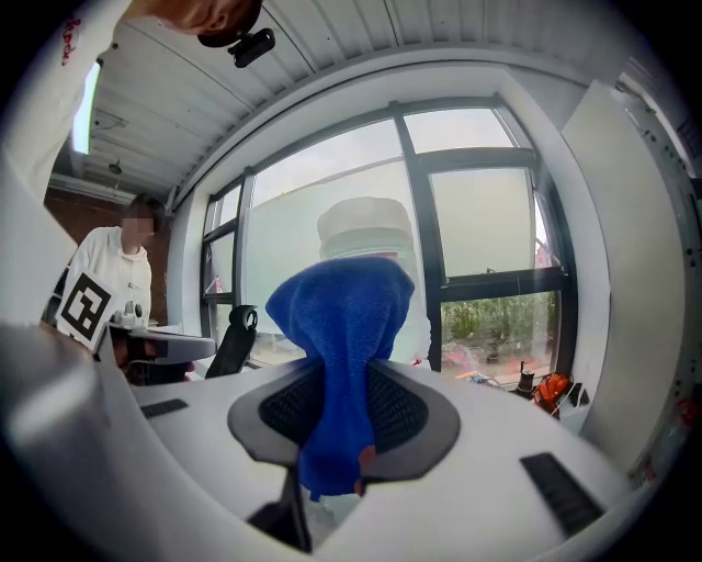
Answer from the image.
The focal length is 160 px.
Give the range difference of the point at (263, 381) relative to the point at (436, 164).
Around -82.2 cm, I think.
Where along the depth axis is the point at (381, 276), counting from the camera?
I'd estimate 10.7 cm.
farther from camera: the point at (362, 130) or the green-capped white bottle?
No green-capped white bottle in view, so I can't say.
